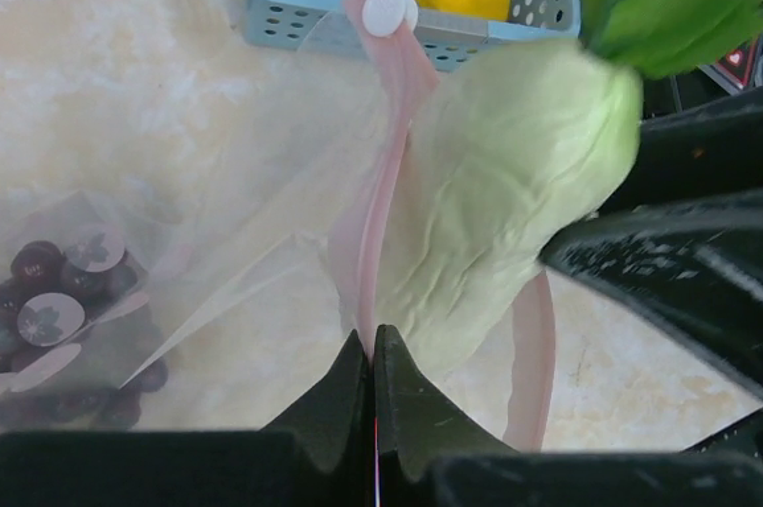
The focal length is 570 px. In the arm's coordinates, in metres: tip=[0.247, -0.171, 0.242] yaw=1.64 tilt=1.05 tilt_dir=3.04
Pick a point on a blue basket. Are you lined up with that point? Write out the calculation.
Blue basket: pixel (286, 8)
Where the gripper would land if lowered vertically: (273, 347)
Error right in the picture ≈ -0.008 m (as if seen from straight overhead; perspective puts the point's pixel right of the landing spot)
Error up in the picture ≈ 0.192 m
Picture right, in the arm's axes = (cos(yaw), sin(yaw)) = (cos(1.64), sin(1.64)) = (-0.069, 0.998)
Picture up, in the arm's axes = (-sin(yaw), cos(yaw)) = (-0.998, -0.069)
Move = error right × picture right + error up × picture up = -0.008 × (-0.069, 0.998) + 0.192 × (-0.998, -0.069) = (-0.191, -0.021) m
Goal = tip + move = (0.247, -0.171) + (-0.191, -0.021) = (0.056, -0.192) m
Length of the move = √((-0.191)² + (-0.021)²) = 0.192 m
Lined up (within 0.02 m)? 0.192 ≥ 0.02, so no
